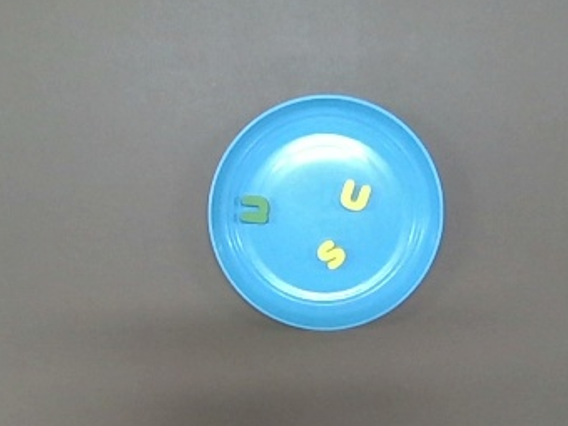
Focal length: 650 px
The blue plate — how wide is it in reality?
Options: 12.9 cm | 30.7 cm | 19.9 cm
19.9 cm
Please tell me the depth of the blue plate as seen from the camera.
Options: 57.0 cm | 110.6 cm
57.0 cm
